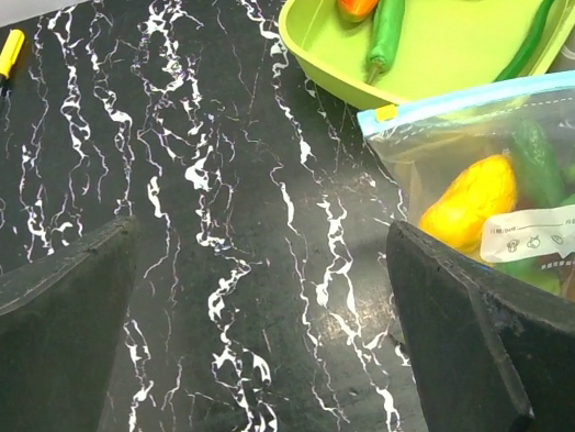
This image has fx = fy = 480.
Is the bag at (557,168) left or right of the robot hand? In the photo, the bag at (557,168) is found to the right of the gripper.
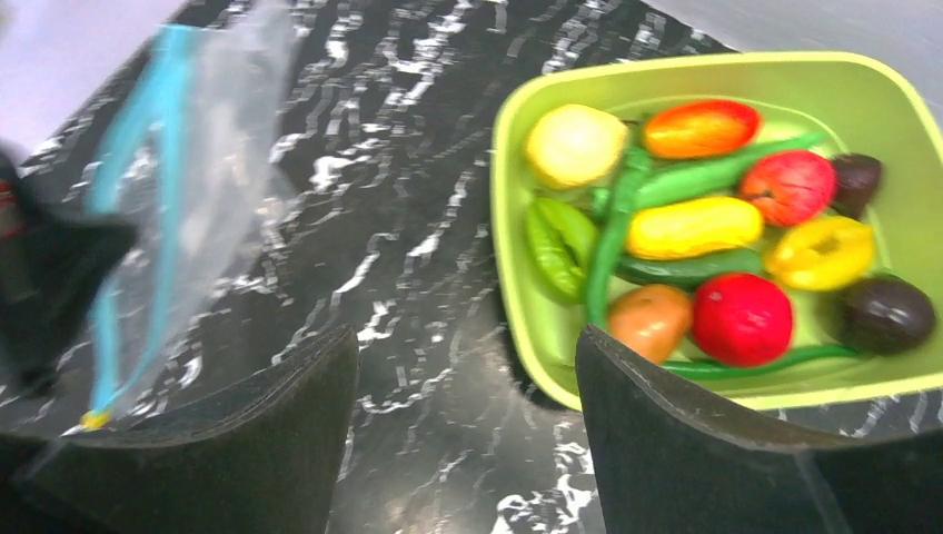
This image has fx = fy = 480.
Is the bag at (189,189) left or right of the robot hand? In the photo, the bag at (189,189) is found to the left of the gripper.
